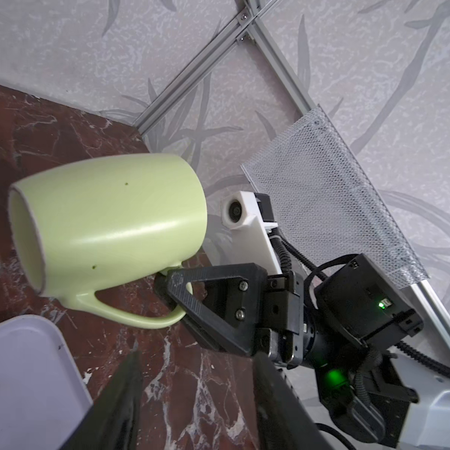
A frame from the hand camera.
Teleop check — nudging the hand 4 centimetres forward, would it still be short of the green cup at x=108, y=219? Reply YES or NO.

YES

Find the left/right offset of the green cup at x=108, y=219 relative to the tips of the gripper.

Left: 4.6 centimetres

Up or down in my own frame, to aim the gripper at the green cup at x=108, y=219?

Up

